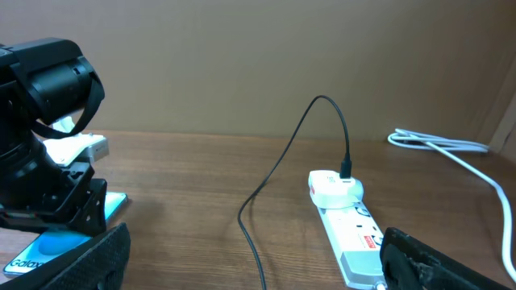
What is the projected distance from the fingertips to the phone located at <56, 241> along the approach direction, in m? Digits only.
0.156

